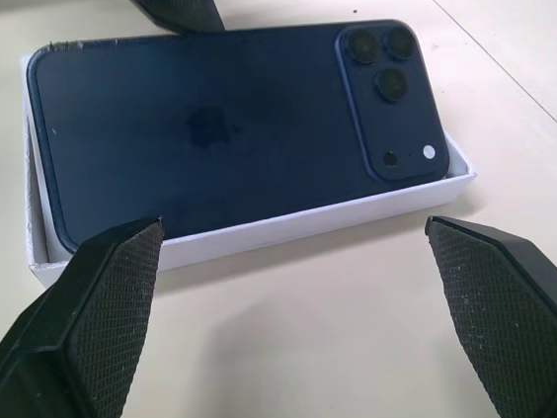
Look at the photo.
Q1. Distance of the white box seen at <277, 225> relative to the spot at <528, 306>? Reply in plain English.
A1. Looks like 84 mm.

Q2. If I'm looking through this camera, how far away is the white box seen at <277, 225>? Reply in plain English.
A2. The depth is 138 mm.

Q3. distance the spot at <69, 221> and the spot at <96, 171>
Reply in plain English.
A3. They're about 18 mm apart.

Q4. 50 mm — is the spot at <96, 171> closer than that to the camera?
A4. Nope

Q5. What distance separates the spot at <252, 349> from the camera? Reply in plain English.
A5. The depth is 144 mm.

